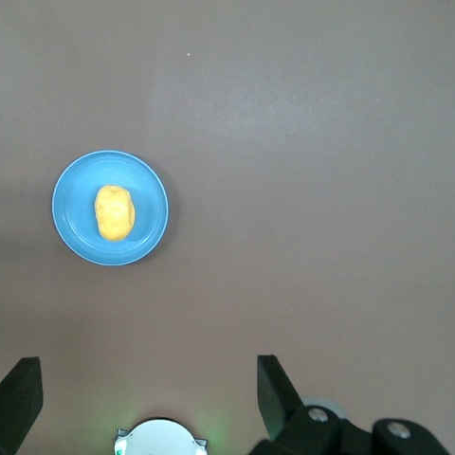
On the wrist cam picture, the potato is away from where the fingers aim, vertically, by 36 mm up.
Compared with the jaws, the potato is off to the left.
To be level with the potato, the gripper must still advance 434 mm.
